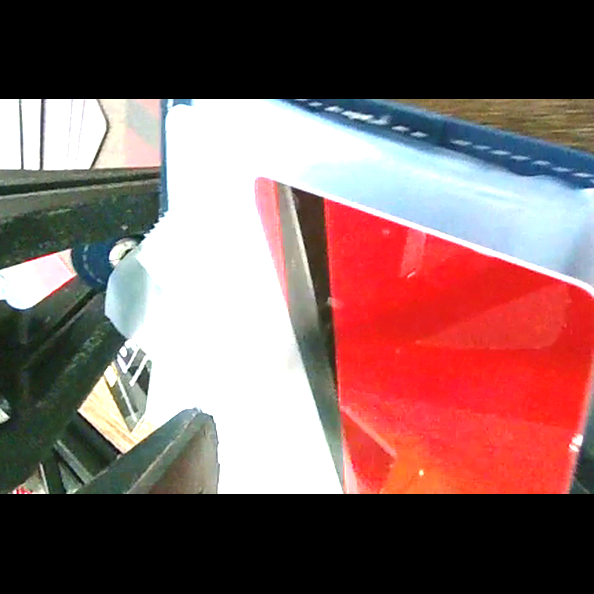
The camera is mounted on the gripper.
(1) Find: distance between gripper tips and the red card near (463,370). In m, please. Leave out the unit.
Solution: 0.03
